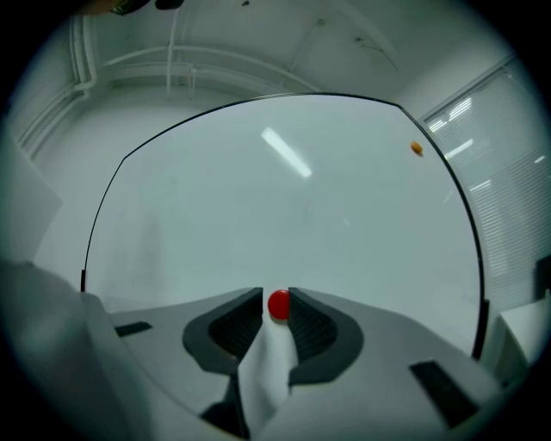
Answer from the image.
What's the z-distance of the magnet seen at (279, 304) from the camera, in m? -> 0.117 m
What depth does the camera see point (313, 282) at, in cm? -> 12.3 cm
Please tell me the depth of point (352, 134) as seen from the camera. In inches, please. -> 7.6 in
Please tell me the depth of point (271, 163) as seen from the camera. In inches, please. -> 7.3 in
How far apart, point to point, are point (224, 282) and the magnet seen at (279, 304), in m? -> 0.066 m
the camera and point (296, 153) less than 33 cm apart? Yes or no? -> yes
